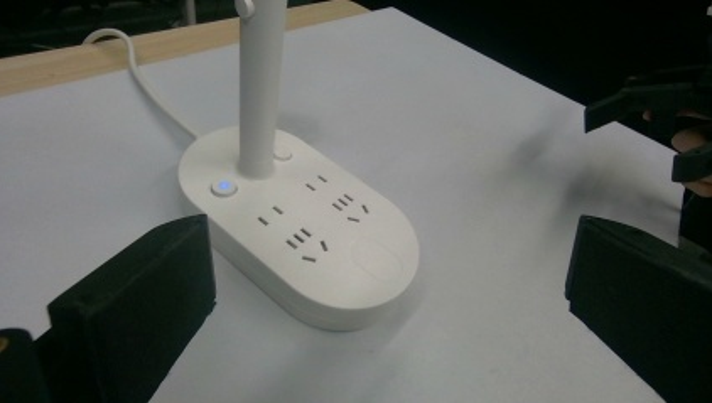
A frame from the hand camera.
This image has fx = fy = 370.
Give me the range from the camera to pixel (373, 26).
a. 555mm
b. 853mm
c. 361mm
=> a.
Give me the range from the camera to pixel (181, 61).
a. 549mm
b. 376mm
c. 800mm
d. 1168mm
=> b.
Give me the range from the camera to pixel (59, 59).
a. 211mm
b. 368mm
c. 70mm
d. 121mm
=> b.
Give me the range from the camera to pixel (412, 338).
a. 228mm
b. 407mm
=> a.
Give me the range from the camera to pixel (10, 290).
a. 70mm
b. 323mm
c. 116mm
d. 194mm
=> d.
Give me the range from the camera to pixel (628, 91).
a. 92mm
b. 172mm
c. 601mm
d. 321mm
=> d.
